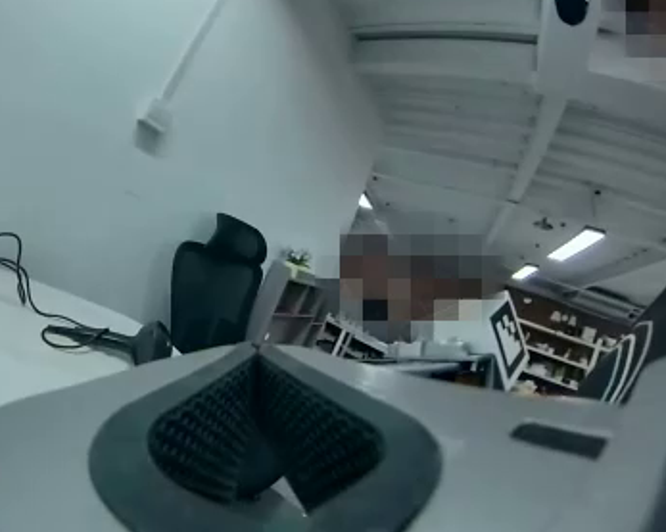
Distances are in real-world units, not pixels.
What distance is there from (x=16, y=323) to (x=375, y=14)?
2.138 m

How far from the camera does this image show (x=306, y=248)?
6.230 ft

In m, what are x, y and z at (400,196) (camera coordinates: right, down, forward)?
(0.932, -0.910, 3.937)

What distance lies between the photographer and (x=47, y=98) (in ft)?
1.382

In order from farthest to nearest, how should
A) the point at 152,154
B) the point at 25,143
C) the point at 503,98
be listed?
the point at 503,98 → the point at 152,154 → the point at 25,143

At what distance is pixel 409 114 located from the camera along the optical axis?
7.546 ft

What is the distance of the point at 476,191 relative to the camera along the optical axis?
3190mm

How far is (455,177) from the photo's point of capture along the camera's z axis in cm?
309.1

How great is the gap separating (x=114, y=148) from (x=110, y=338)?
1.835ft

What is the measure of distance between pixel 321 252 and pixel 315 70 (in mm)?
1227

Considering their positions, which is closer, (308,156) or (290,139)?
(290,139)

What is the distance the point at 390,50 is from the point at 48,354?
2147 mm

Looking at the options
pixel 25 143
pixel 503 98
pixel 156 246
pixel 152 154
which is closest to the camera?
pixel 25 143

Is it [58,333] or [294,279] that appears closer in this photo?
[58,333]

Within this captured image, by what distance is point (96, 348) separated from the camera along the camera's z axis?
19.30 inches

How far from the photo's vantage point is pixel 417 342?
26.2cm

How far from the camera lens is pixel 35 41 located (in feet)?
1.063

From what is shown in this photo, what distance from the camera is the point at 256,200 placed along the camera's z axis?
4.297ft

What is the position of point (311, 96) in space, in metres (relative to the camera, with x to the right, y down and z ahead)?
(-0.081, -0.912, 1.408)

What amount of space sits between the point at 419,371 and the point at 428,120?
2.564m

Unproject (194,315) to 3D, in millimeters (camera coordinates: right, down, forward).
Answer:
(-505, 205, 1018)

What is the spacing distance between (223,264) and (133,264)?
349mm

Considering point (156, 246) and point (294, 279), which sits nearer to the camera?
point (156, 246)
